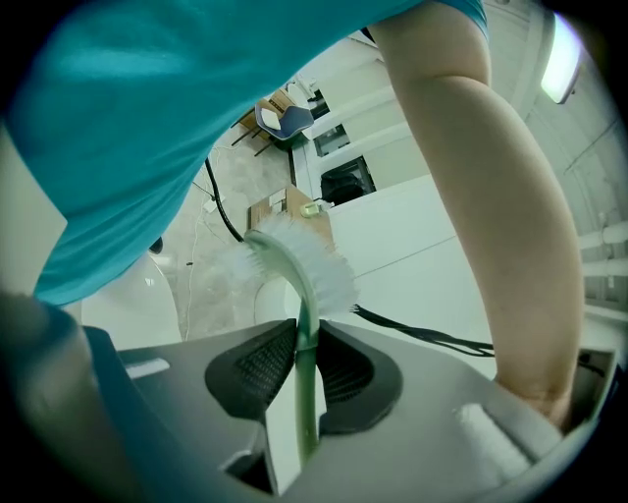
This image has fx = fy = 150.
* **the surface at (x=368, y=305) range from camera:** 143.5 cm.
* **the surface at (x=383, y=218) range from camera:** 148.1 cm.
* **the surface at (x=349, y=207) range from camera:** 168.4 cm.
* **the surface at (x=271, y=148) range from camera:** 172.2 cm.
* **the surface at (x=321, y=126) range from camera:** 187.2 cm.
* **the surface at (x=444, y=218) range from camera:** 115.4 cm.
